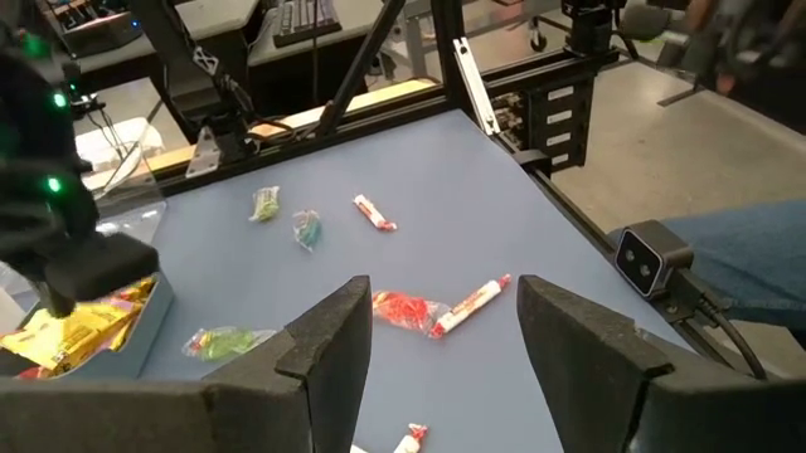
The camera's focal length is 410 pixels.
<question>Pulling the yellow packet located at x=57, y=341 toward the side edge of the photo it's closest to: left or right?</question>
<answer>left</answer>
<question>The candy located at x=384, y=225 is not as close as the yellow packet located at x=57, y=341 to which side edge of the photo, right or left?</question>
<answer>left</answer>
<question>Which side of the photo, bottom or top, should a crop start from so that the yellow packet located at x=57, y=341 disappears before the candy located at x=384, y=225?</question>
<answer>bottom</answer>
